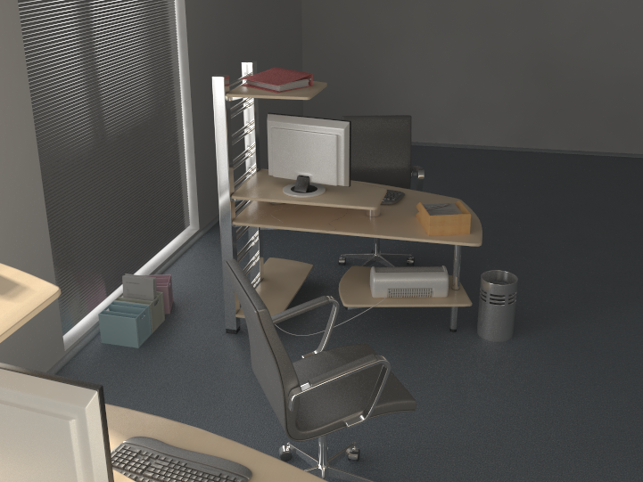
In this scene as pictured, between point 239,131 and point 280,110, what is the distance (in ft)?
11.8

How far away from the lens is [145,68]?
5.28 m

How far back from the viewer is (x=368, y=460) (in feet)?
12.1

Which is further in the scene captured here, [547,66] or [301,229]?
[547,66]

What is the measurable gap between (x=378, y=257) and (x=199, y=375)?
1764 millimetres

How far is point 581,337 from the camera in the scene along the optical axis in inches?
188

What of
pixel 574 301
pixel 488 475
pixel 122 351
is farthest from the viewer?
pixel 574 301

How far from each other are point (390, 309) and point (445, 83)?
4.07 m

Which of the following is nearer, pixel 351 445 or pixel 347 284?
pixel 351 445

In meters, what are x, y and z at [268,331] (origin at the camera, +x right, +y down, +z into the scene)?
(-0.19, 0.33, 2.85)

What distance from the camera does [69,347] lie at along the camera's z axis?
4.54 meters

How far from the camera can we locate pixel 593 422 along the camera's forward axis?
13.1ft

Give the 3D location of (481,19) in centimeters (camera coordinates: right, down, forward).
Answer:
(163, -227, 813)

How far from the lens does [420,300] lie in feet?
15.1

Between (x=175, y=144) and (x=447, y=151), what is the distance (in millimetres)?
3637

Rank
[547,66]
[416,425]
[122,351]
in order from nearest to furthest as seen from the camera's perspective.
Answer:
[416,425] → [122,351] → [547,66]

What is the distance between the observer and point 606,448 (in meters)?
3.80

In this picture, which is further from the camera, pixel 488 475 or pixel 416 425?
pixel 416 425

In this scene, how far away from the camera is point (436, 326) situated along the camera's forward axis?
16.1 ft

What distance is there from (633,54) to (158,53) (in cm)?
491

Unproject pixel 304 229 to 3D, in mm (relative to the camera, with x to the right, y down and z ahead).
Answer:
(-96, -65, 4408)

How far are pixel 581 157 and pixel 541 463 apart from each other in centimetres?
523

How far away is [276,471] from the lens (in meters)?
2.48
